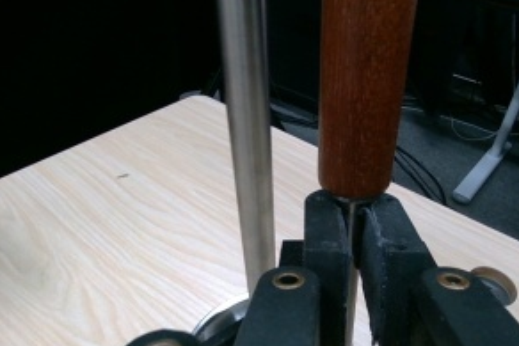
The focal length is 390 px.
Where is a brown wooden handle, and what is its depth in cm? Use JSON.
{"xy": [367, 9], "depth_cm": 7.4}
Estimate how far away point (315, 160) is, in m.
0.550
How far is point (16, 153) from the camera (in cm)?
94.5
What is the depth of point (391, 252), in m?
0.074
